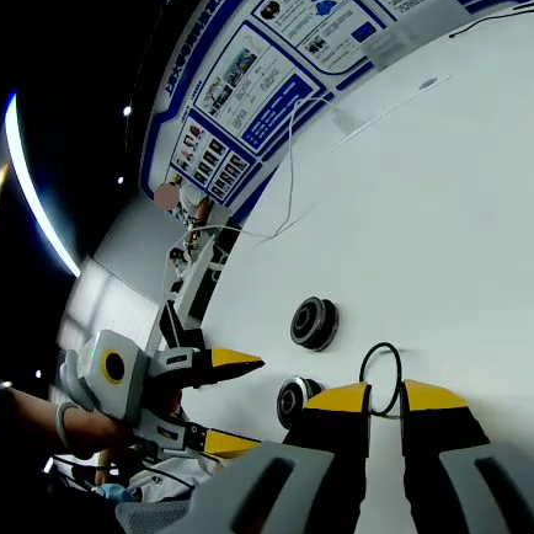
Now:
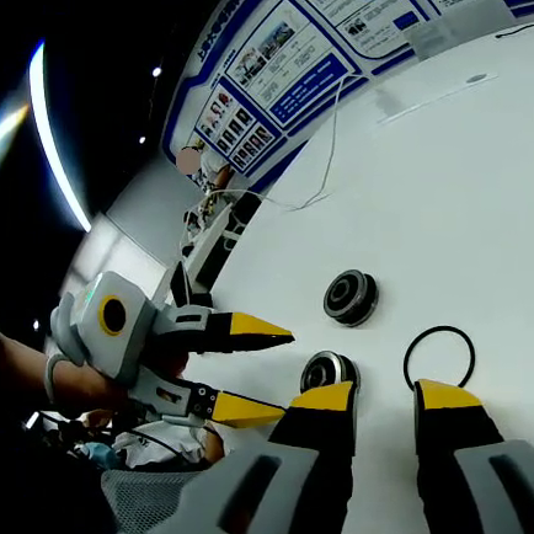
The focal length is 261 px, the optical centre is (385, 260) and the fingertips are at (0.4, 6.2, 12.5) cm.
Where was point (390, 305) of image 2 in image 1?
[349, 327]
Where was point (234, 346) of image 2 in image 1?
[218, 377]
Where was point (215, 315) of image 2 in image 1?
[198, 353]
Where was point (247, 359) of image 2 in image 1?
[232, 387]
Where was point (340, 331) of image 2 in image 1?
[307, 356]
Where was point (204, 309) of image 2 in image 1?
[188, 349]
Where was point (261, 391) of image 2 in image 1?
[243, 423]
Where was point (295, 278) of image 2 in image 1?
[269, 308]
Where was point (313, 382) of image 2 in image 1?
[285, 406]
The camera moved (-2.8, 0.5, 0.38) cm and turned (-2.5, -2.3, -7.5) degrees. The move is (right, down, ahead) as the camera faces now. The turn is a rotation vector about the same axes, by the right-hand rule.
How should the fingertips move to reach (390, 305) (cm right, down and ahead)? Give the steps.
Same point in image 1: (349, 327)
Lens distortion: small
Corrected for the turn = (349, 327) rotated by (2.5, 2.3, 7.5) degrees = (352, 310)
Disparity in x = 352 - 390 = -38 px
Pixels from centre = 352 - 385 = -33 px
Depth = (focal length * move right - pixels from centre * move ahead) / disparity = (261 * (-2.8) - (-33) * 0.38) / (-38) = (-730.8 - (-12.54)) / (-38) = -718.26 / (-38) = 18.9 cm
Right of the camera = (x - centre x) * depth / focal length = (390 - 385) * 18.9 / 261 = 0.4 cm
Down from the camera = (y - centre y) * depth / focal length = (305 - 260) * 18.9 / 261 = 3.3 cm
Offset = (right, down, depth) - fingertips = (0.4, 3.3, 18.9) - (0.4, 6.2, 12.5) = (0.0, -2.9, 6.4) cm
Between the fingers? no
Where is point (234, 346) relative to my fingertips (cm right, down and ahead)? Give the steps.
Same point in image 1: (218, 377)
Lens distortion: too large to triangulate
Depth: about 16.0 cm
Right of the camera: about -11.0 cm
Down from the camera: about 6.3 cm
Offset = (right, down, depth) - fingertips = (-11.0, 6.3, 16.0) - (0.4, 6.2, 12.5) = (-11.4, 0.1, 3.5) cm
Between the fingers? no
